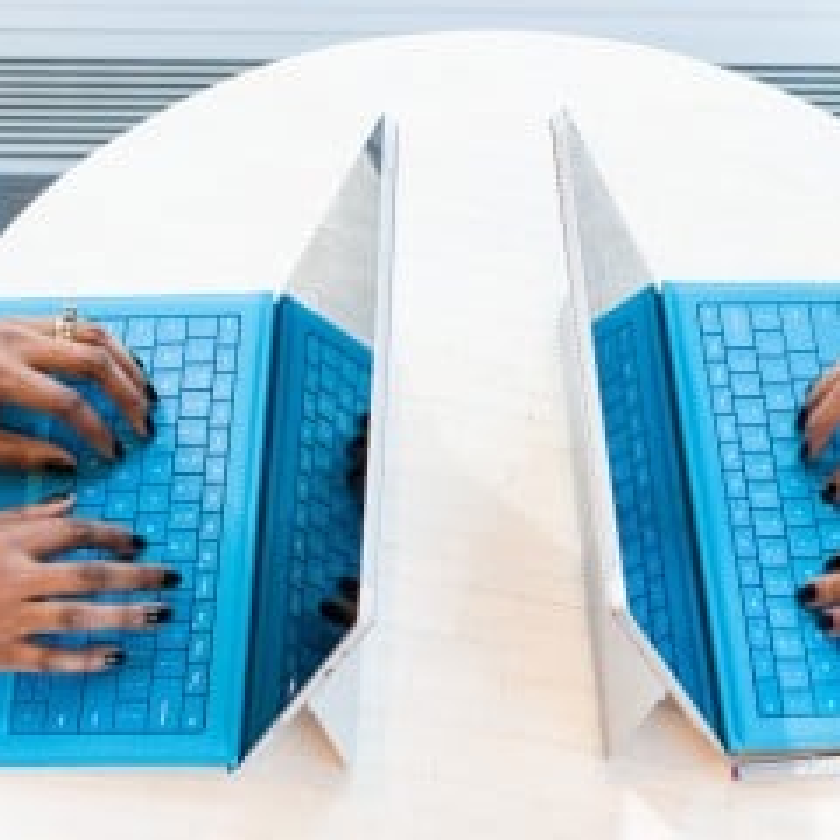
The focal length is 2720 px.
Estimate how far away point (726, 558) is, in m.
1.671
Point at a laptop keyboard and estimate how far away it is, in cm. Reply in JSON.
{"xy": [166, 523], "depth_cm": 169.4}
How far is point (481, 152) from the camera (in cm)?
192.2
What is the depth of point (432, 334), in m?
1.834
